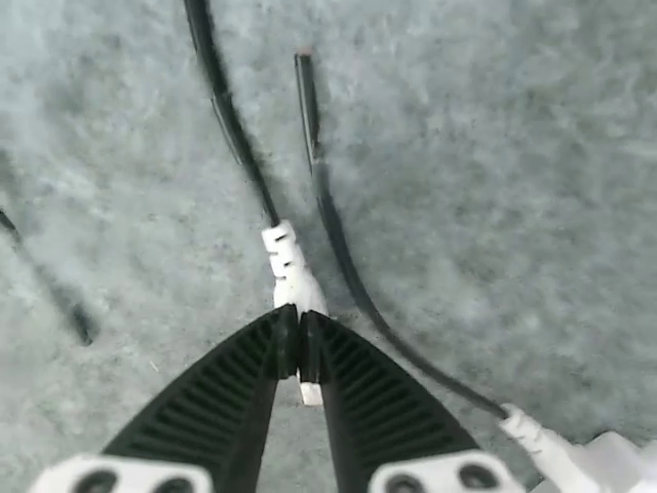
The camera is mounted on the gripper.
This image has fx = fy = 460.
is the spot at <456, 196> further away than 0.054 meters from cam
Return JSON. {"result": true}
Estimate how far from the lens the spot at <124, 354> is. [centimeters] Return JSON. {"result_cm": 15.2}
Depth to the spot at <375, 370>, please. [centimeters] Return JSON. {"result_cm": 10.3}
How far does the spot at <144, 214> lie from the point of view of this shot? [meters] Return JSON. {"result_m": 0.128}
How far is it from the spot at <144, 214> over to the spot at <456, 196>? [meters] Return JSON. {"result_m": 0.085}
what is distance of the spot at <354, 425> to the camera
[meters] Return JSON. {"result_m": 0.089}
